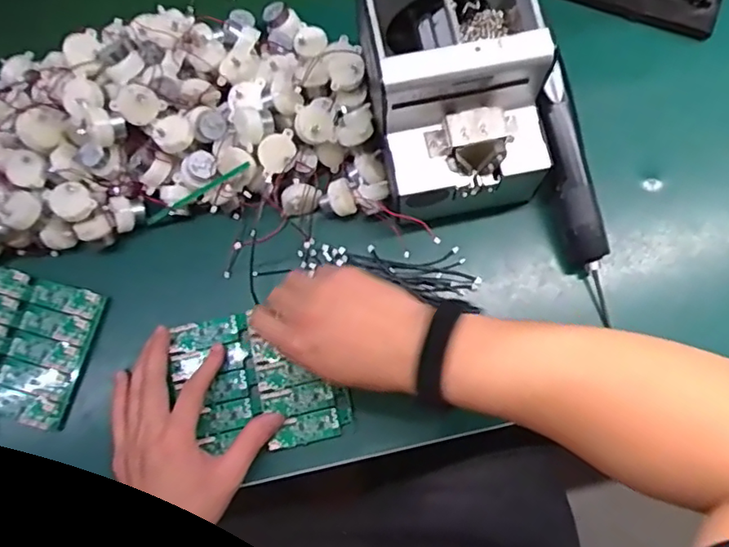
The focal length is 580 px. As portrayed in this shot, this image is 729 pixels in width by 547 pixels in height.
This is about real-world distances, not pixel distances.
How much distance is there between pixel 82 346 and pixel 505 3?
460 mm

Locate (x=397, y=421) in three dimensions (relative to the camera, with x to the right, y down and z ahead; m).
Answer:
(0.029, 0.125, 0.492)

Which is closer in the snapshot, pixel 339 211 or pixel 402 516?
pixel 339 211

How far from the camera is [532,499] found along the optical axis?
56.1 cm

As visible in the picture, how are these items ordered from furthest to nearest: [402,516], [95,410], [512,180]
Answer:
[402,516]
[95,410]
[512,180]

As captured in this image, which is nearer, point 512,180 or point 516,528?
point 512,180

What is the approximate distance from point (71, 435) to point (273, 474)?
17.9cm

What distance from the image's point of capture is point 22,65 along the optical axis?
1.803 feet

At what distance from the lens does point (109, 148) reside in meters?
0.49

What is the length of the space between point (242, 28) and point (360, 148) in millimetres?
155

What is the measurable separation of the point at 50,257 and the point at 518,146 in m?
0.42

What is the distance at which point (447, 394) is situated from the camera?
36.9 cm

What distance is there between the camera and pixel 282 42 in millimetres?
538

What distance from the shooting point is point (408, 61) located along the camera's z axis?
410 millimetres

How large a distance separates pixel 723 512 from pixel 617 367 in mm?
87

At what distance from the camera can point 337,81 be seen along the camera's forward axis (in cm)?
52.1

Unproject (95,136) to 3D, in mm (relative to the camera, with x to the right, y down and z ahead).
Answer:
(-218, -111, 480)

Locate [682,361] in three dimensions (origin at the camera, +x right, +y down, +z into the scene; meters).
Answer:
(0.179, 0.049, 0.324)

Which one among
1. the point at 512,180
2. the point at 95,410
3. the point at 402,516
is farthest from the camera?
the point at 402,516

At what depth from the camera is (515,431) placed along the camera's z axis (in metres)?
0.59

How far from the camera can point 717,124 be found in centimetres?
58.6

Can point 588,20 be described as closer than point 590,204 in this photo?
No

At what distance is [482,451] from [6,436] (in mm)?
434
